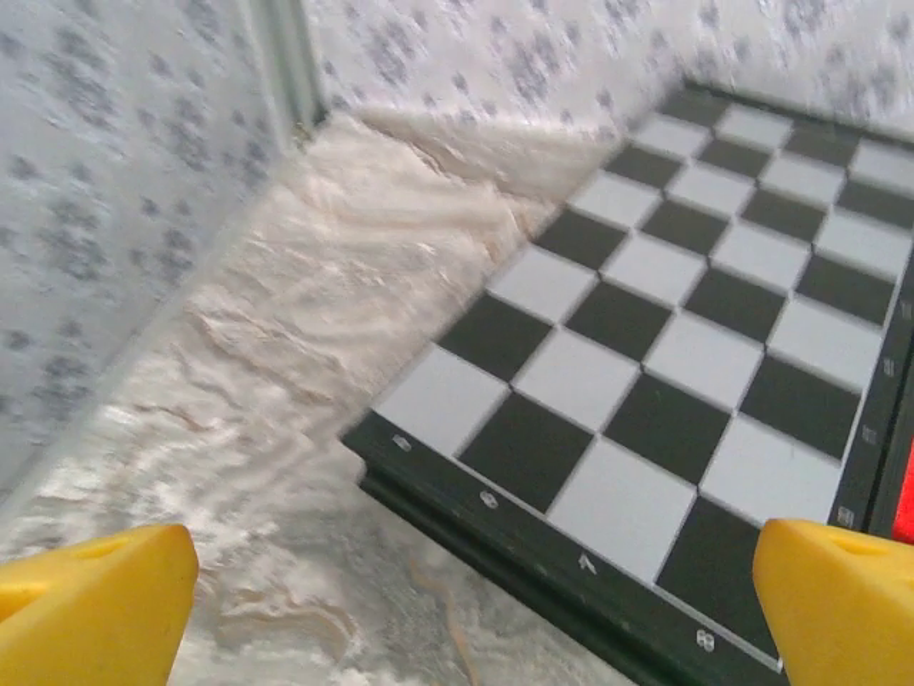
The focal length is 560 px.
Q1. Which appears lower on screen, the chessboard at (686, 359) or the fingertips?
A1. The fingertips.

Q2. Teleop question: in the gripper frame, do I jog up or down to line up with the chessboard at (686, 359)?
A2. Down.

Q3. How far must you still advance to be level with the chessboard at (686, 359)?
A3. 14.3 cm.

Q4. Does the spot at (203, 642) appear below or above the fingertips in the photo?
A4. Below.

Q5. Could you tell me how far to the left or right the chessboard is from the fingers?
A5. 9.1 cm to the right.

